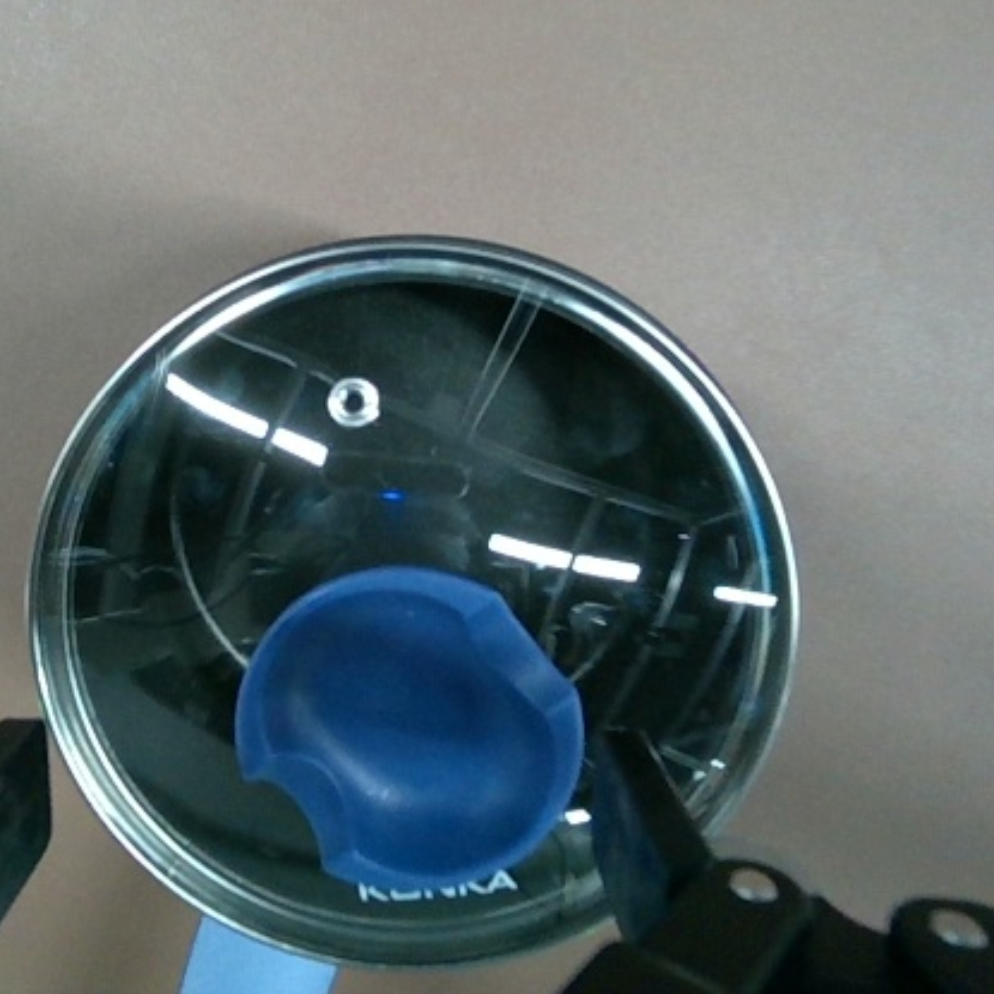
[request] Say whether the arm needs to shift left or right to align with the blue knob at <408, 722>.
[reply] right
